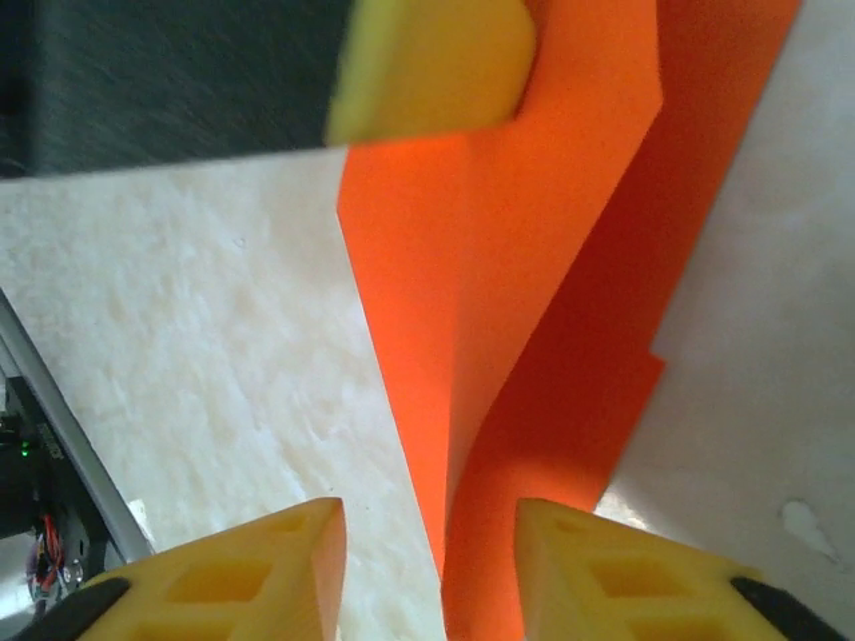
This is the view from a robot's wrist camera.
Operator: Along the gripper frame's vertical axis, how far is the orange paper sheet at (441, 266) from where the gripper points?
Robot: up: 3.0 centimetres
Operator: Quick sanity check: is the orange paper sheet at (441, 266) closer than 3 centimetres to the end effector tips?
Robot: no
